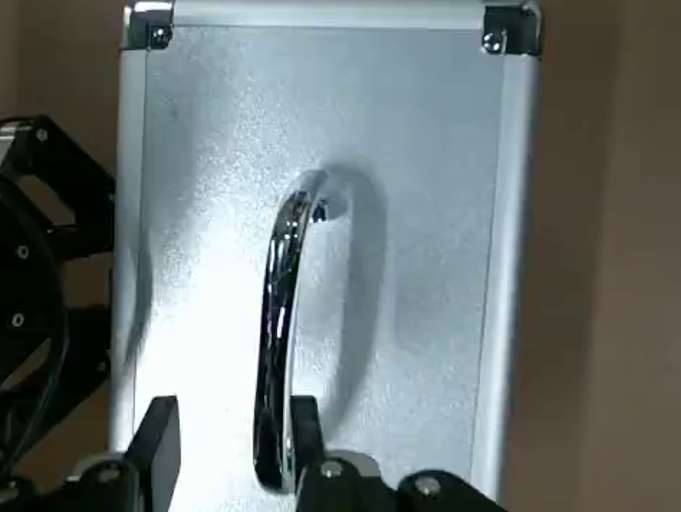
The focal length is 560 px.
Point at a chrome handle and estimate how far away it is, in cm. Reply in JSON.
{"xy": [309, 202], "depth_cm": 18.0}
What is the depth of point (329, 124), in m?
0.21
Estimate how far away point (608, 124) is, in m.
0.34
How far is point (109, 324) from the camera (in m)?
0.24
